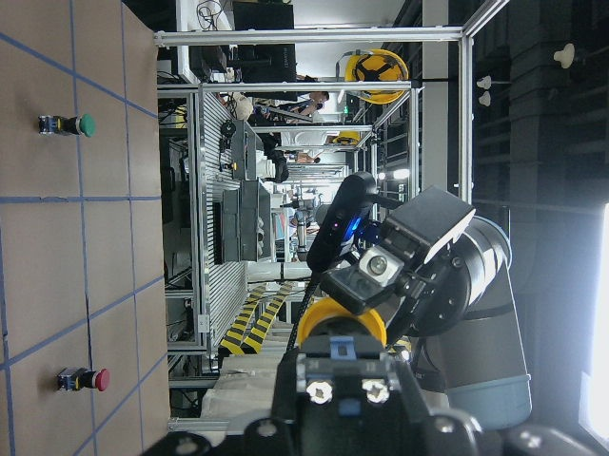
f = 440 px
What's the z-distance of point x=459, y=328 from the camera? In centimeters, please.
~39.7 centimeters
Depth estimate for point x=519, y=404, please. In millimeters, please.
~391 millimeters
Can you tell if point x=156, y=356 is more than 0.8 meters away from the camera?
Yes
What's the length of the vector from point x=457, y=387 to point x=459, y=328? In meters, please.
~0.055 meters
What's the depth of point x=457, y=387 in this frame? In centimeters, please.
~40.2 centimeters
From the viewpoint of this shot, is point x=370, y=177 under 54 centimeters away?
Yes
